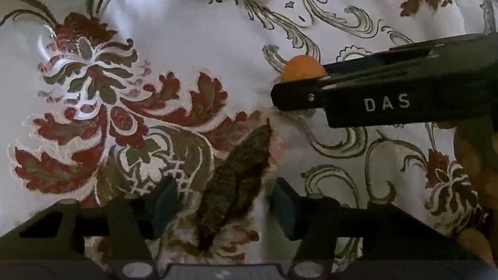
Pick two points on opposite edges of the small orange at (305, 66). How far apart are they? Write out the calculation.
Actual span ≈ 2.9 cm
Edges: (282, 69), (321, 64)
Span in the image = √((321 - 282)² + (69 - 64)²) = 39 px
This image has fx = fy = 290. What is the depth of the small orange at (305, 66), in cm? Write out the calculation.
Depth = focal length × actual span / span in the image = 290 × 2.9 / 39 = 21.6 cm
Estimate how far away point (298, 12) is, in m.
0.269
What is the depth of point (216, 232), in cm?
13.8
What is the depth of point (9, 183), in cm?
12.7
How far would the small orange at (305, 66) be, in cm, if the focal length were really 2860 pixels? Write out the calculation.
Depth = focal length × actual span / span in the image = 2860 × 2.9 / 39 = 212.7 cm
